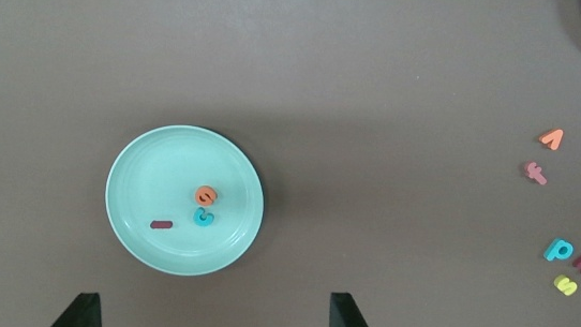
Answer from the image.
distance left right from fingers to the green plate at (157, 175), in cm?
left 9.9
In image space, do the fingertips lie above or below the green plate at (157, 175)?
Below.
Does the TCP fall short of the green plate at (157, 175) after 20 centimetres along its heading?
Yep.
